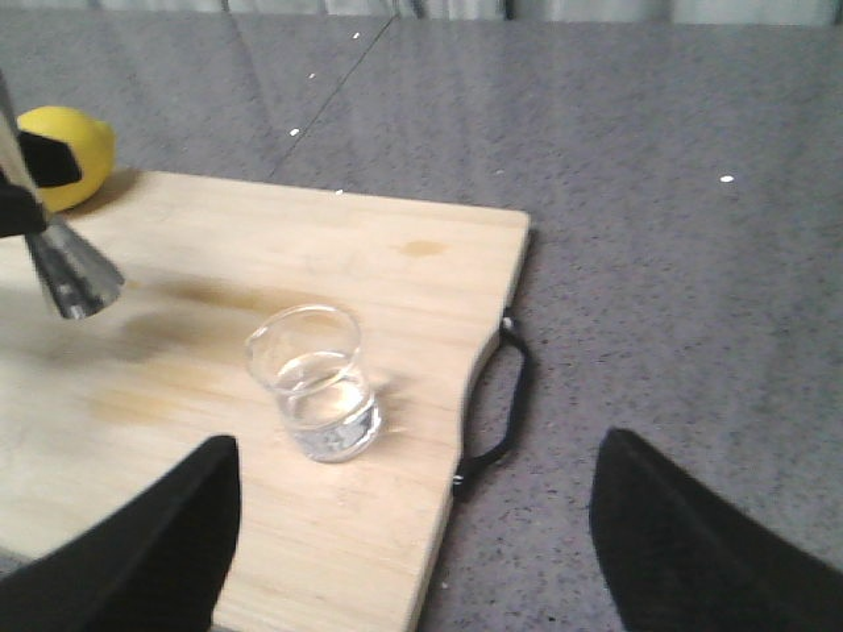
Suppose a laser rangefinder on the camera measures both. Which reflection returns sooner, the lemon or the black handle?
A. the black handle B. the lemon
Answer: A. the black handle
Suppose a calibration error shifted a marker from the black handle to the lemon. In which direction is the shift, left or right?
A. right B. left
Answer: B. left
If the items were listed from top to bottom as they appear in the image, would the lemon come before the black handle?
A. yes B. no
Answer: A. yes
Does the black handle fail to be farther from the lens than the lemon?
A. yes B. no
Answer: A. yes
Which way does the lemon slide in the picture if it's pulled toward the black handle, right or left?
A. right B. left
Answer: A. right
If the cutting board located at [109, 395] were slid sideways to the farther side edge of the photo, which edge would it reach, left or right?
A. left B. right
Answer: B. right
